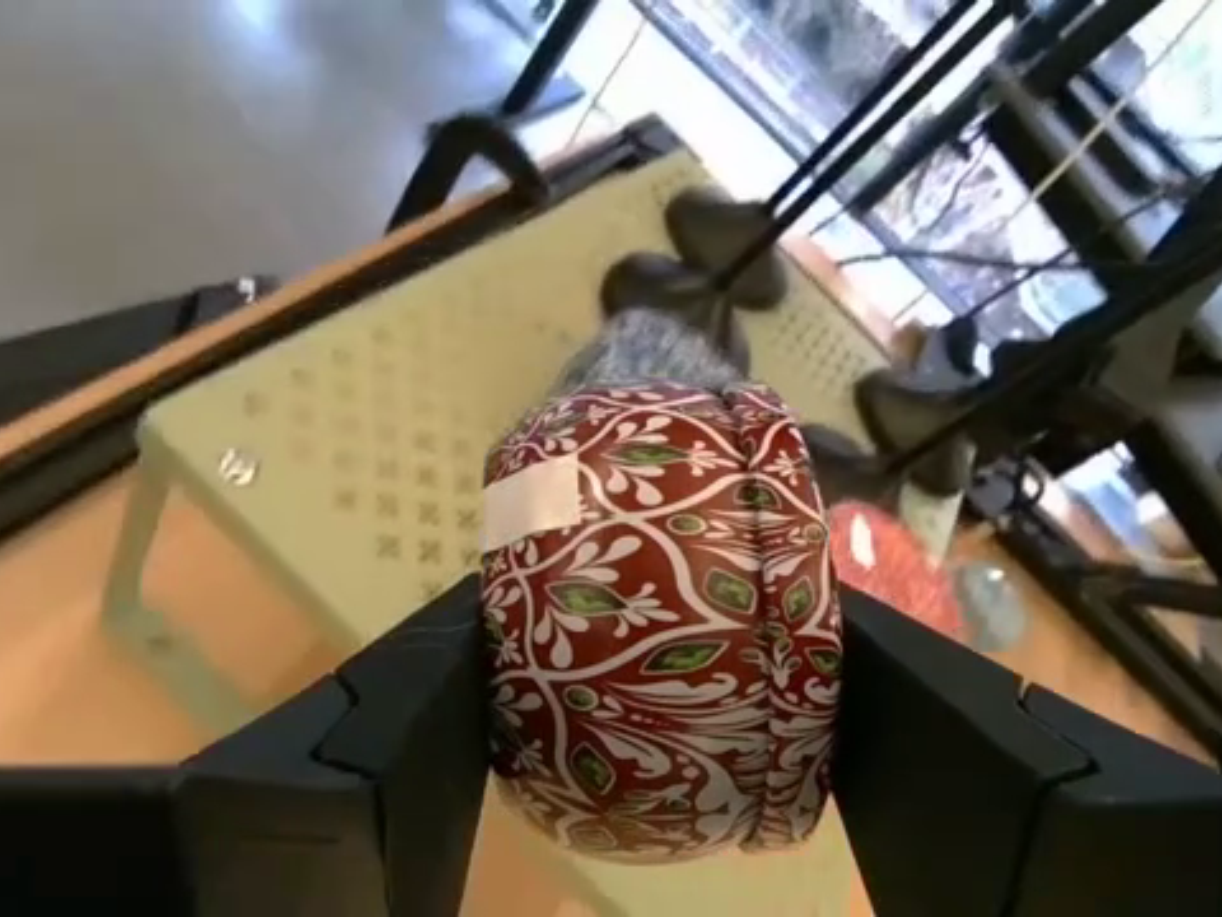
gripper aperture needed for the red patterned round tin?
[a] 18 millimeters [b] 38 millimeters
b
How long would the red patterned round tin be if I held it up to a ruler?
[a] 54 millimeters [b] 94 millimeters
a
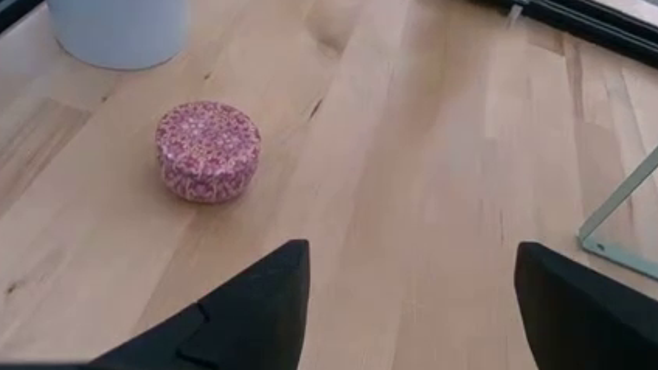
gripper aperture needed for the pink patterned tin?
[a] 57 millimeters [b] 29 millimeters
a
